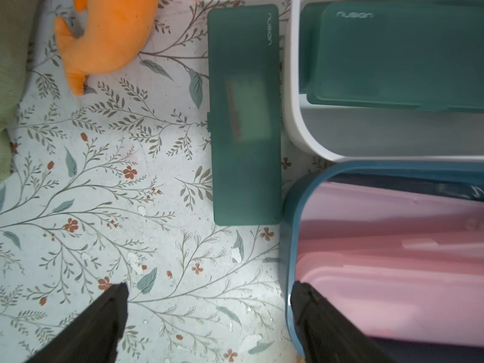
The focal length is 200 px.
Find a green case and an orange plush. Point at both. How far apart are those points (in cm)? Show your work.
Green case: at (242, 29), depth ≈ 19.3 cm
Orange plush: at (119, 24), depth ≈ 17.7 cm
Gap in the image plane ≈ 11.0 cm
Depth gap = 19.3 - 17.7 = 1.6 cm
Total distance = √(gap in the image plane² + depth gap²) = √(11.0² + 1.6²) = 11.1 cm
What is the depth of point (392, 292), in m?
0.161
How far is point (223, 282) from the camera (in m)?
0.229
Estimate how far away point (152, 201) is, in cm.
22.7
